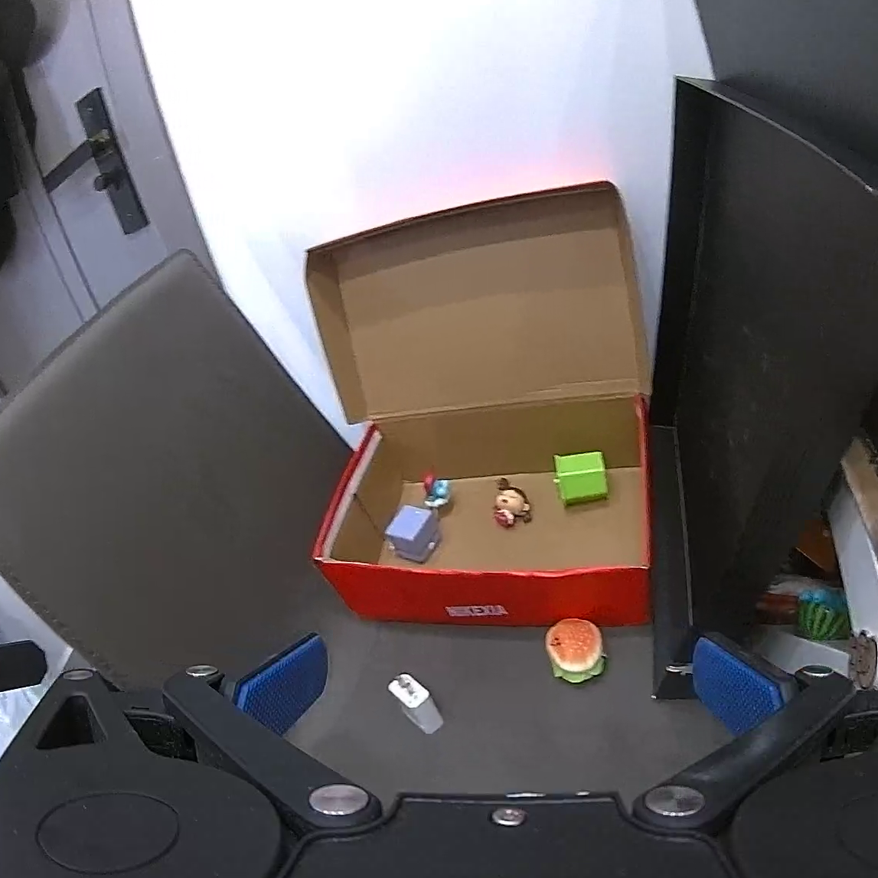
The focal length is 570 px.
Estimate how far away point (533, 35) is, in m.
0.362
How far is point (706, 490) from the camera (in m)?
0.488
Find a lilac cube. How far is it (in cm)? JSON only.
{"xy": [412, 533], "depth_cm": 58.5}
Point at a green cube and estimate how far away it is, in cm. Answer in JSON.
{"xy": [579, 478], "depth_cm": 58.8}
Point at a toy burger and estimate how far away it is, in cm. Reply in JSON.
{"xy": [575, 650], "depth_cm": 47.3}
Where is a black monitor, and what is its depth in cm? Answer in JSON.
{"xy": [799, 376], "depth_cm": 26.0}
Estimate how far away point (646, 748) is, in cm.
43.0
